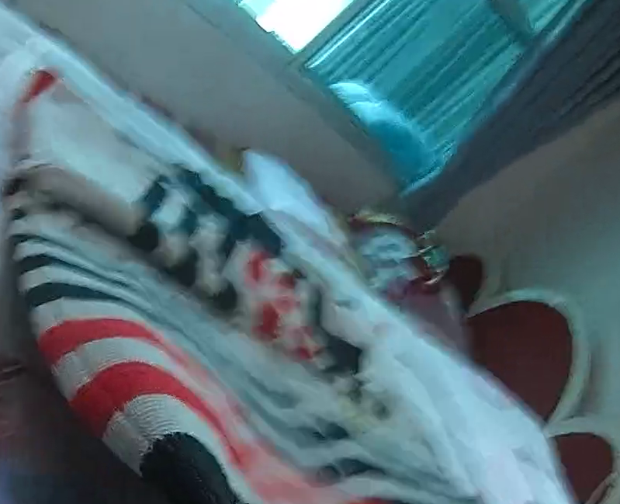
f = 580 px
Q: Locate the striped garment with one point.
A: <213, 307>
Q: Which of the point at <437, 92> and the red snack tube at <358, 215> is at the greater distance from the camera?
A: not in view
